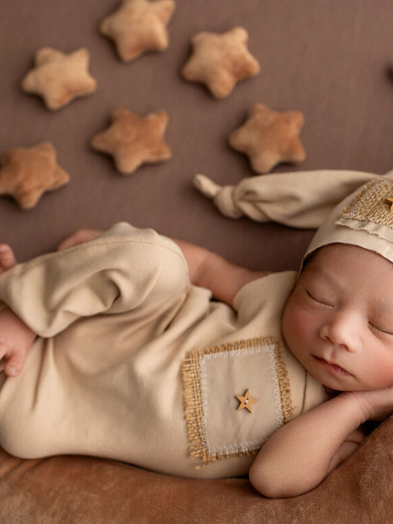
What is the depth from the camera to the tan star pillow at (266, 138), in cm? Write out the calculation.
Edge pixels: (227, 141), (301, 141)
Real size across the view ≈ 5.4 cm
Apparent size = 301 − 227 = 74 px
Focal length ≈ 1000 px
Distance = focal length × real size / apparent size = 1000 × 5.4 / 74 = 73.0 cm
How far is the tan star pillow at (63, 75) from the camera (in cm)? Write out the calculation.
Edge pixels: (21, 82), (96, 83)
Real size across the view ≈ 5.7 cm
Apparent size = √((96 − 21)² + (83 − 82)²) = 75 px
Distance = focal length × real size / apparent size = 1000 × 5.7 / 75 = 76.0 cm
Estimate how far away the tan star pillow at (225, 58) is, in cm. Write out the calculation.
Edge pixels: (181, 69), (260, 69)
Real size across the view ≈ 5.9 cm
Apparent size = 260 − 181 = 79 px
Distance = focal length × real size / apparent size = 1000 × 5.9 / 79 = 74.7 cm
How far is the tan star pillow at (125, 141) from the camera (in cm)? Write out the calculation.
Edge pixels: (90, 145), (168, 145)
Real size across the view ≈ 5.8 cm
Apparent size = 168 − 90 = 78 px
Distance = focal length × real size / apparent size = 1000 × 5.8 / 78 = 74.4 cm
